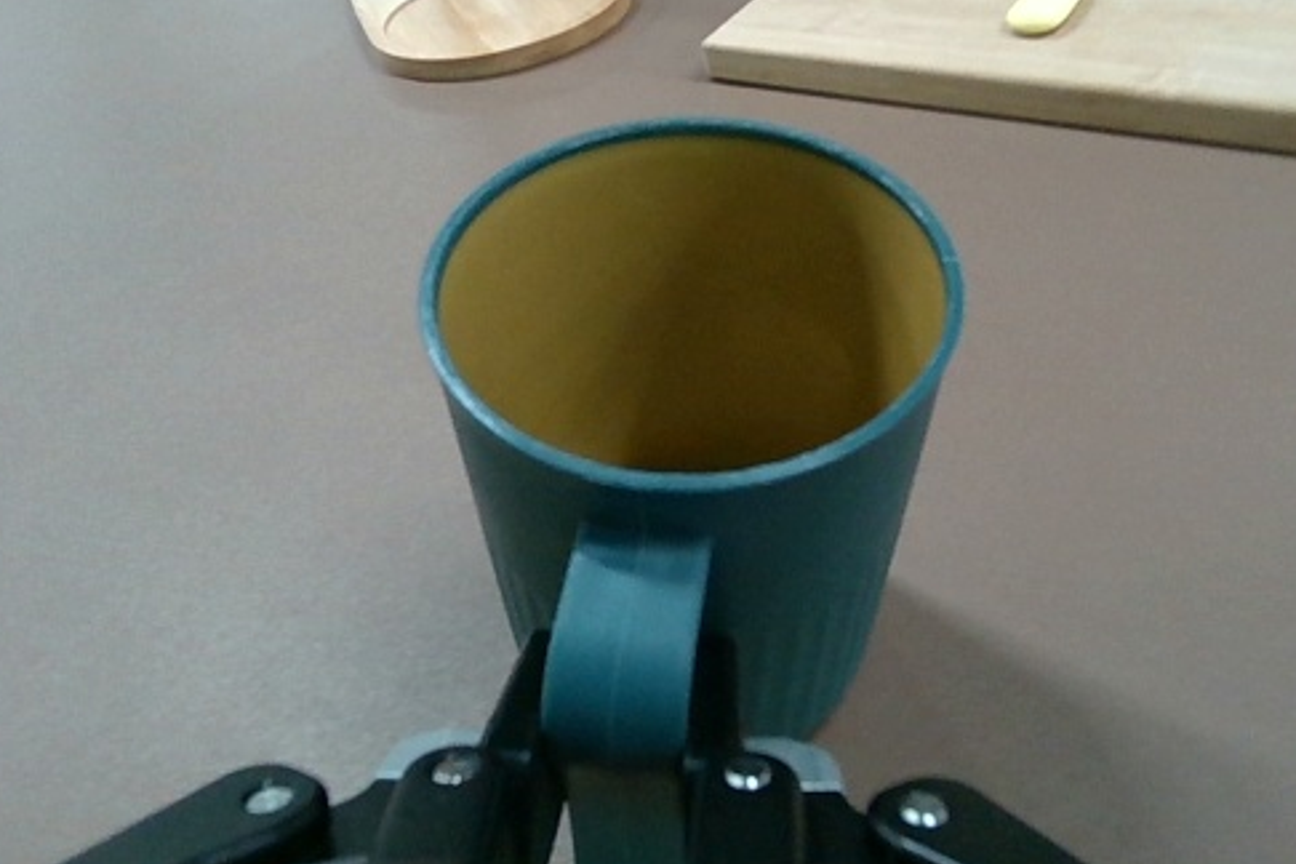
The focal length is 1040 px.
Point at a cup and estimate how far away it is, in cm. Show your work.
Location: (694, 321)
Edge pixels: (640, 124), (814, 729)
Apparent size = sqrt((814 - 640)^2 + (729 - 124)^2) = 630 px
Real size: about 10.6 cm
Distance = focal length * real size / apparent size = 1040 * 10.6 / 630 = 17.5 cm
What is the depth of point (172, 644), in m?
0.252
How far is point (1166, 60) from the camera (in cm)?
36.4
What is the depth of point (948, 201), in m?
0.347
